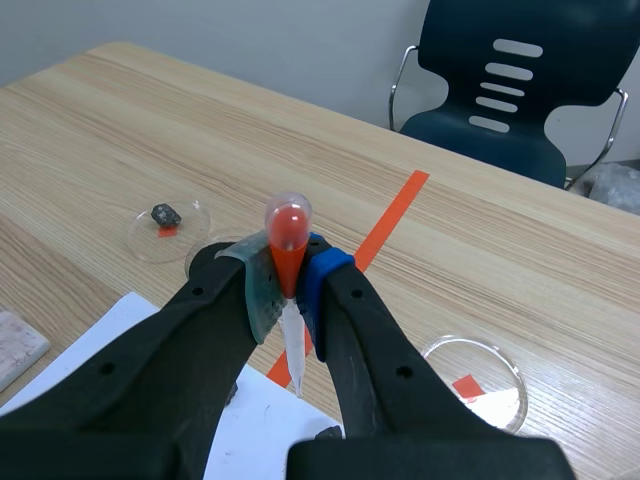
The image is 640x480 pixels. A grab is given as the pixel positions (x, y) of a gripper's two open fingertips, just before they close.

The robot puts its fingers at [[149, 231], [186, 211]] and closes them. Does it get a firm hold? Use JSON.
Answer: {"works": true}

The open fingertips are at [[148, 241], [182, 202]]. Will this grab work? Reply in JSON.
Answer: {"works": true}

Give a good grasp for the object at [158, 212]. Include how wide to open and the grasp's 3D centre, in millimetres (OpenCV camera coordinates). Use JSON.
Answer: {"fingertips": [[155, 234], [178, 209]], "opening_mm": 41, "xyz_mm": [-178, -18, 437]}

